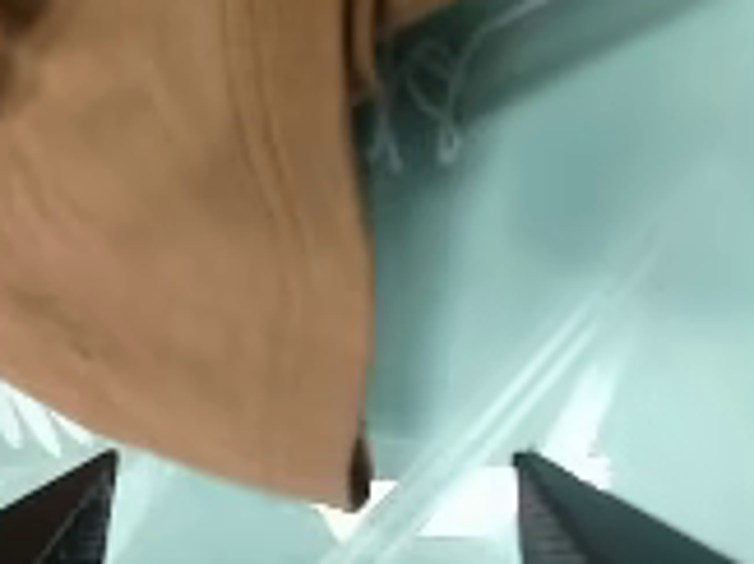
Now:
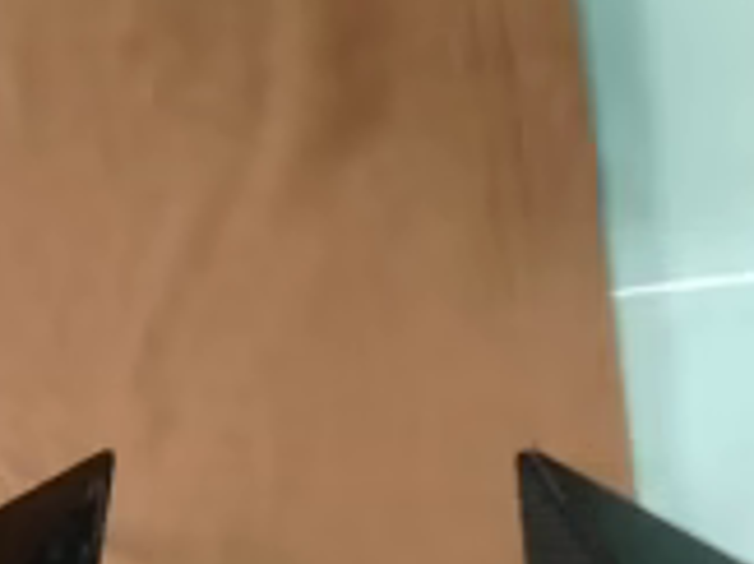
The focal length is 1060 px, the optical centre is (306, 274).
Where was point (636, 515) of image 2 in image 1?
on the gripper
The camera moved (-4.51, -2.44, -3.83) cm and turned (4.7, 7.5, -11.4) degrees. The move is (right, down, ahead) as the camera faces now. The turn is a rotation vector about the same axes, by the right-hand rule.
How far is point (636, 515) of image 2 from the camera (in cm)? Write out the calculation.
In image 1: it moves with the camera, so can't triangulate
Depth by eye ≈ 16.3 cm
